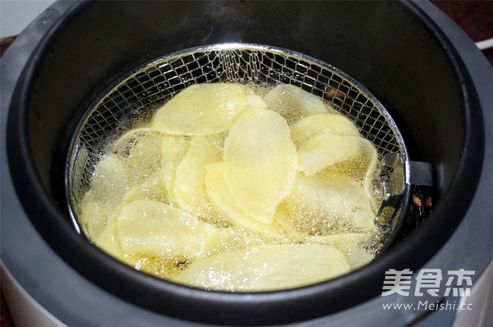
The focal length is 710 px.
The estimated length of the pale yellow potato slice at (266, 269) is 3.4 inches.
In the real scene, the metal frying basket at (243, 71) and the pale yellow potato slice at (266, 269) are separated by 6.6 inches, point to point.
Comparing the metal frying basket at (243, 71) and the pale yellow potato slice at (266, 269), the more distant object is the metal frying basket.
